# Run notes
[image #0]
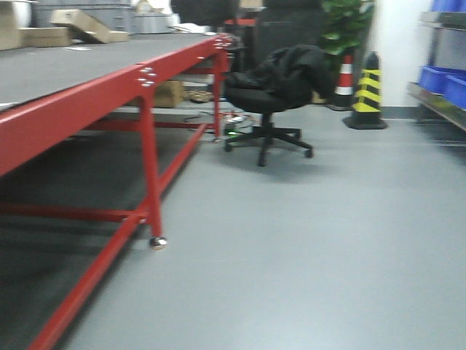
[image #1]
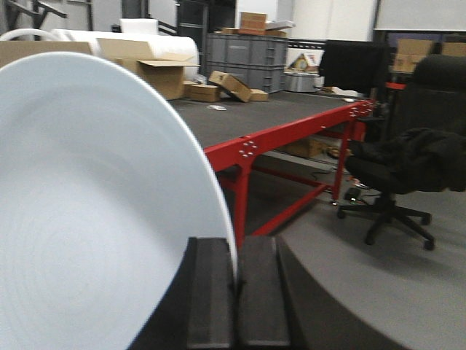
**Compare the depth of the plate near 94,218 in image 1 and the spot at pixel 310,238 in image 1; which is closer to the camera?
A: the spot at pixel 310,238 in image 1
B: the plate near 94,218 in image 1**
B: the plate near 94,218 in image 1

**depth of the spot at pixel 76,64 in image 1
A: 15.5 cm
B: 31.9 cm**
A: 15.5 cm

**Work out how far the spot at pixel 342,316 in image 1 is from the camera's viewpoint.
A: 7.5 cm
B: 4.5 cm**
A: 7.5 cm

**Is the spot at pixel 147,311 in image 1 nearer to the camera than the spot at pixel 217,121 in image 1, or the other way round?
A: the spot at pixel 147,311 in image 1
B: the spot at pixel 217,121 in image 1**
A: the spot at pixel 147,311 in image 1

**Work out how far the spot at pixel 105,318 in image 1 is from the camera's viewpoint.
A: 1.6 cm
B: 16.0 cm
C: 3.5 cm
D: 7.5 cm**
B: 16.0 cm

